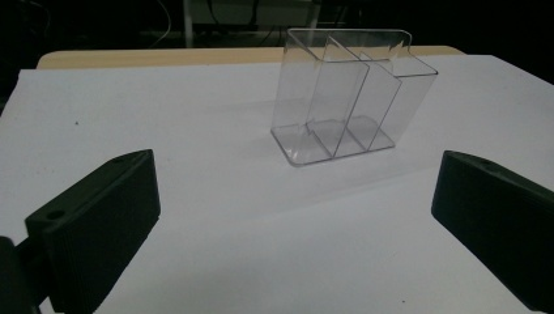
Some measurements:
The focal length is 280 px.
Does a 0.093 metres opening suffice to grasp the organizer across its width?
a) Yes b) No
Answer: b
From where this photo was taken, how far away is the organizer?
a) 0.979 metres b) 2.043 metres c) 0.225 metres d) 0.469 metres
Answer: c
